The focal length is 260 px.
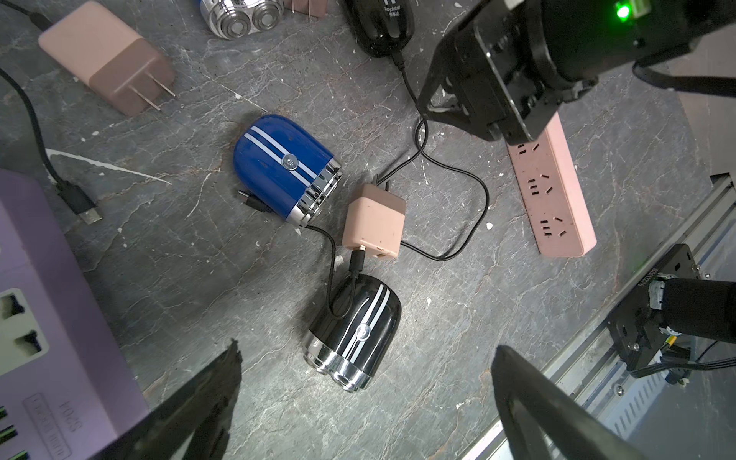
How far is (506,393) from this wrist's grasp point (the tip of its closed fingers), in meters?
0.047

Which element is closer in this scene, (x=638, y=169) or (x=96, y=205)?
(x=96, y=205)

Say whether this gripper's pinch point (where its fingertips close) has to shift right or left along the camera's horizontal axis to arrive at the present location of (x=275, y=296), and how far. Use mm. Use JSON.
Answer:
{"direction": "left", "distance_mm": 67}

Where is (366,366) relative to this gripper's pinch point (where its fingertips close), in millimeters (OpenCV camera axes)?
(0, 43, 80)

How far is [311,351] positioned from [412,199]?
142 millimetres

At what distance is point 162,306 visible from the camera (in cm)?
16.7

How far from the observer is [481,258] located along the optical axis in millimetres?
255

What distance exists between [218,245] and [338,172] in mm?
97

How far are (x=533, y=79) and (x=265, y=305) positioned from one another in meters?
0.215

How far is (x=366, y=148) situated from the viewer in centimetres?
22.5

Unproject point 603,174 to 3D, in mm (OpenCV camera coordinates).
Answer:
(307, -54, 333)

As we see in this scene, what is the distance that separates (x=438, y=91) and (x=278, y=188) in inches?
5.48

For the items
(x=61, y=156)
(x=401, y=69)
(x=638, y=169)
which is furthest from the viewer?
(x=638, y=169)

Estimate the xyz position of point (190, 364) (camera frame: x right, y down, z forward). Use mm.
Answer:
(-116, 89, 169)

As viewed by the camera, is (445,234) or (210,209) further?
(445,234)

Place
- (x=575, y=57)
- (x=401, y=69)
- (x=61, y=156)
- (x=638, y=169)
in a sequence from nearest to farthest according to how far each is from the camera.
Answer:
(x=575, y=57) < (x=61, y=156) < (x=401, y=69) < (x=638, y=169)

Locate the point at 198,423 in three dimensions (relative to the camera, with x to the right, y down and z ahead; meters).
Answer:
(-0.048, 0.054, 0.073)

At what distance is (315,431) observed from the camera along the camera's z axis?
18.9 centimetres

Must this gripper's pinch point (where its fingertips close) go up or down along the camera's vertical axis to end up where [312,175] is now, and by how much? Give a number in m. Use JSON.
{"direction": "up", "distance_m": 0.079}

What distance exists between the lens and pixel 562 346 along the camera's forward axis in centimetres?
27.9

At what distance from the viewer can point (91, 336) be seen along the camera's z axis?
14.2 centimetres

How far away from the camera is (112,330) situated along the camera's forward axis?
15.8 centimetres

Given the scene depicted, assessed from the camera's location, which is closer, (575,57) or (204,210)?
(575,57)

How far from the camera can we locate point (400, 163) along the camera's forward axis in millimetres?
235

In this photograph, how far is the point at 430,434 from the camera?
0.716 feet

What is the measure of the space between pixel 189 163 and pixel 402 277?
7.18 inches

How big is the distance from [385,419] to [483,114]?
0.224 metres
